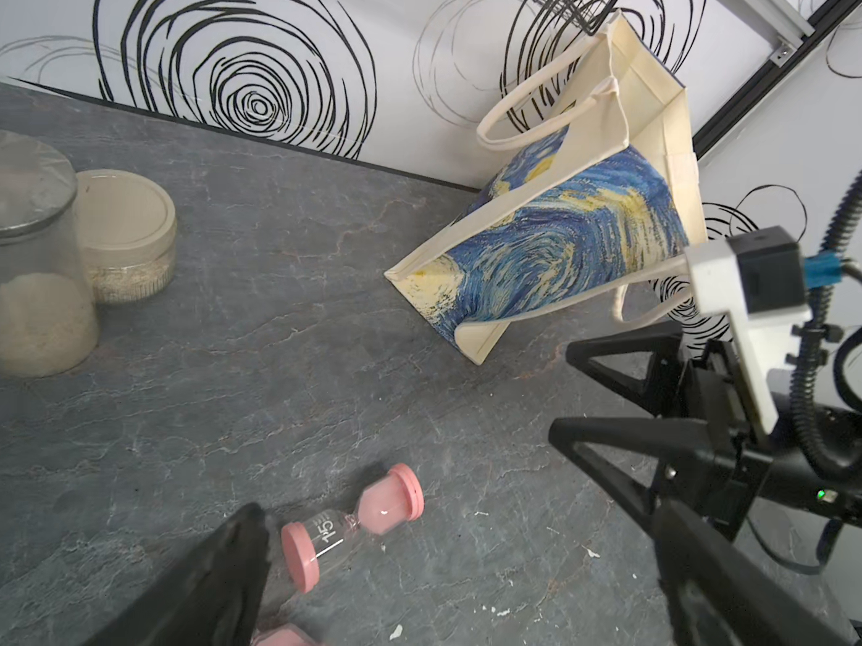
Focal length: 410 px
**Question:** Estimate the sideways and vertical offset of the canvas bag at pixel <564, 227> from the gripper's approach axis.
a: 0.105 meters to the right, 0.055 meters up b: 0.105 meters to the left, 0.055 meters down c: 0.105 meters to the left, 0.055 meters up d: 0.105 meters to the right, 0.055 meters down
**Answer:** d

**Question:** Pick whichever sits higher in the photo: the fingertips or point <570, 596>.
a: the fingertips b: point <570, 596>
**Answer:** a

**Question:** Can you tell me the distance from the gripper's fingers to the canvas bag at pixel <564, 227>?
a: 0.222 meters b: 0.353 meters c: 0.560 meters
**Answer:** b

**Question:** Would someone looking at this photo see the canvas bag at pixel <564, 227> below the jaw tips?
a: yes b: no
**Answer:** b

